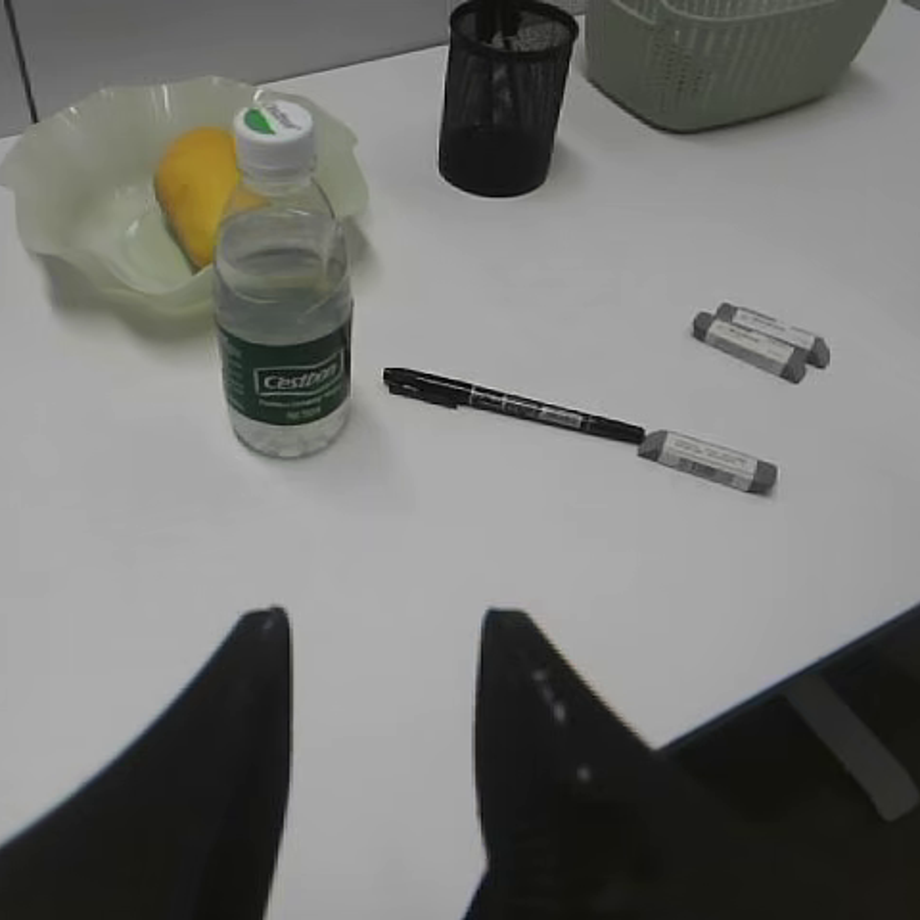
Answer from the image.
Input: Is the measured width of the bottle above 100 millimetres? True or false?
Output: False.
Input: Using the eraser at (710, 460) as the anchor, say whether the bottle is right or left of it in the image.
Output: left
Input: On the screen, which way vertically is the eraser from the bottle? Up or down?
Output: down
